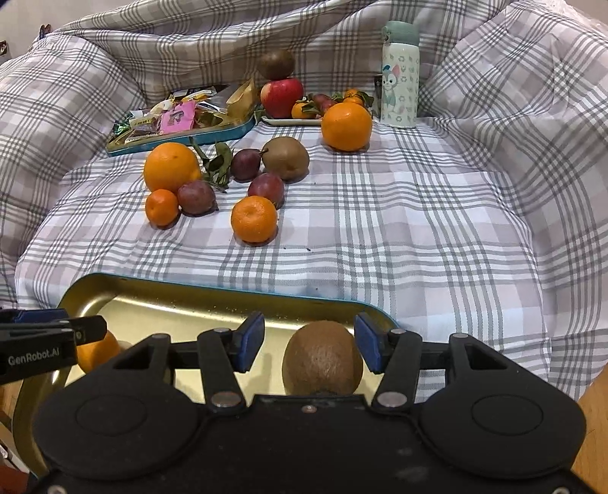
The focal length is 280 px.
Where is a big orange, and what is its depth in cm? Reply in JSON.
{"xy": [254, 217], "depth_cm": 24.3}
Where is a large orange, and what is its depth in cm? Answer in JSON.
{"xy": [347, 122], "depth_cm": 33.8}
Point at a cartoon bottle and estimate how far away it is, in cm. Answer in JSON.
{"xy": [402, 40], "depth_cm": 34.4}
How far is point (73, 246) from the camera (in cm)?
27.0
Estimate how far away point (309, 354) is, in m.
0.16
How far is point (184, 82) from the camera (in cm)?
51.1
